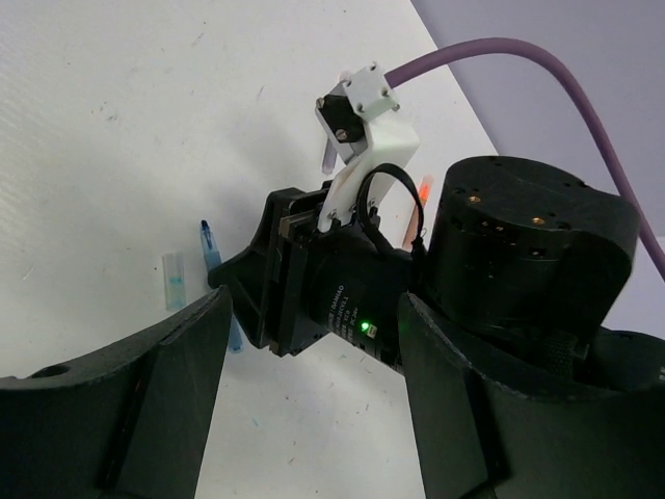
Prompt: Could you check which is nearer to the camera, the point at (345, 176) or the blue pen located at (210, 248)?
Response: The point at (345, 176).

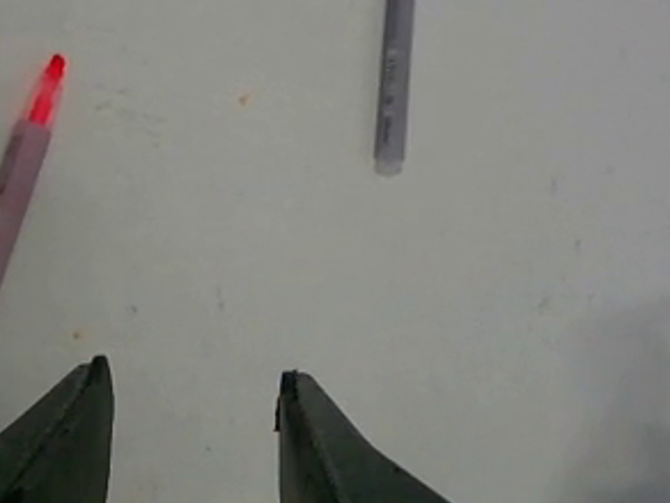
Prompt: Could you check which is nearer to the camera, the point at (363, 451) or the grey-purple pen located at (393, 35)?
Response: The point at (363, 451).

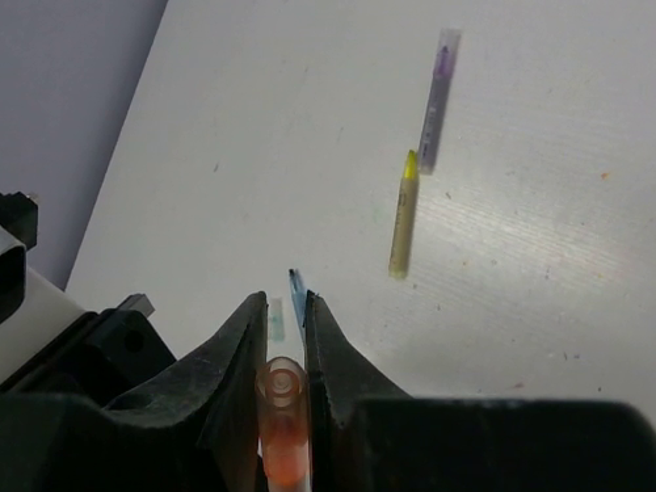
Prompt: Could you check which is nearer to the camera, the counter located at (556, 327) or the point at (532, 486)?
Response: The point at (532, 486).

